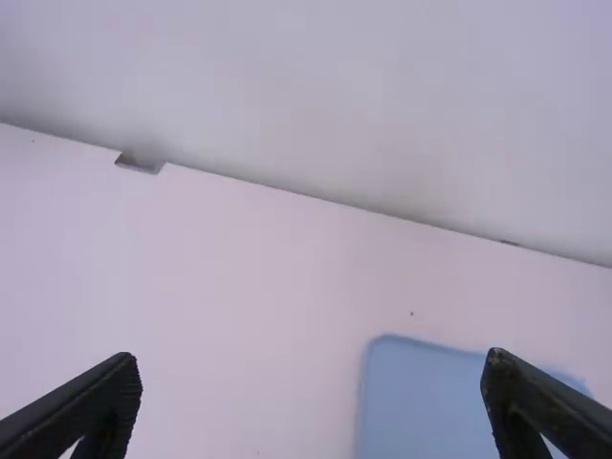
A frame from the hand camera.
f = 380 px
- the spot at pixel (145, 218) camera distance: 19.1 inches
- the spot at pixel (524, 143) range from camera: 18.2 inches
- estimated depth of the spot at pixel (408, 374): 16.0 inches
- more distant: the spot at pixel (18, 295) or the spot at pixel (48, 32): the spot at pixel (48, 32)
- the spot at pixel (185, 242) observed depth: 18.5 inches
